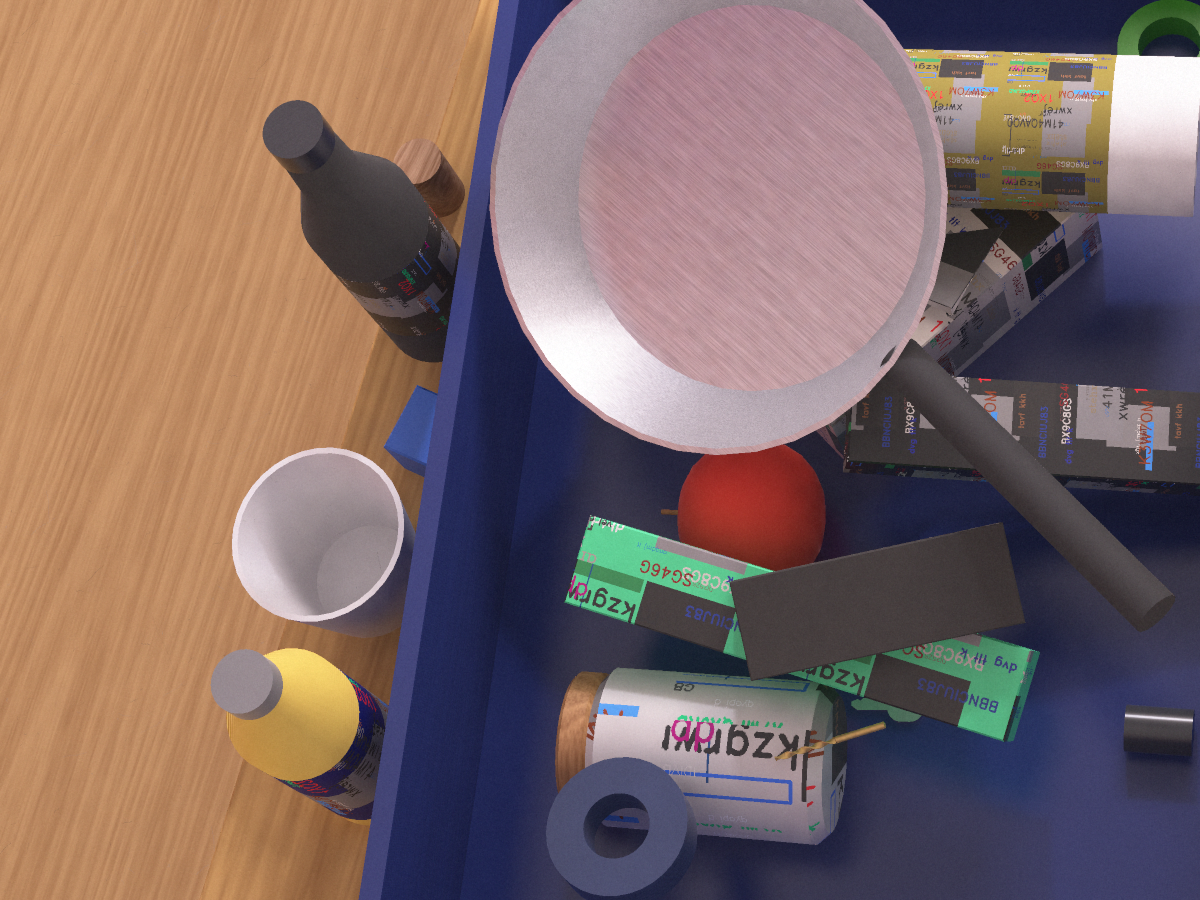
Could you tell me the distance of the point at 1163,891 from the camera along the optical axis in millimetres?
1237

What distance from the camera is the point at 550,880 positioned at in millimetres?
1311

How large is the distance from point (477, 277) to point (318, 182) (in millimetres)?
102

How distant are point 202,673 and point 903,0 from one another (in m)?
1.199

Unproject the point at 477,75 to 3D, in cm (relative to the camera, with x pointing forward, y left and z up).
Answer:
(147.5, 6.9, 21.1)

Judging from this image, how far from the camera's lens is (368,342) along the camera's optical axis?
246.7 centimetres

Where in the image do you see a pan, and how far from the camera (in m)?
[748, 239], 1.264 m

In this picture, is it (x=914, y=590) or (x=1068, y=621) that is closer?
(x=914, y=590)

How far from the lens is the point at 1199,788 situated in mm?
1248

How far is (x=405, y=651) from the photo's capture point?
124.3 cm

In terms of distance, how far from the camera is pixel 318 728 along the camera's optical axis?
1216mm

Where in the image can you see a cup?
[326, 543]

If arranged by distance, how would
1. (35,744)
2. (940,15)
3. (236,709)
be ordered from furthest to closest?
1. (35,744)
2. (940,15)
3. (236,709)

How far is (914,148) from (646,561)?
232mm

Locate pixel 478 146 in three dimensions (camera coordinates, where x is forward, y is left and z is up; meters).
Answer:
(1.322, 0.061, 0.154)

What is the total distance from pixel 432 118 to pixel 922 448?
136.3 centimetres

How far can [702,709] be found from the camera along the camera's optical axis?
48.88 inches

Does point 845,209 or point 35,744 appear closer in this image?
point 845,209

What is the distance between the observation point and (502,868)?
4.326 feet
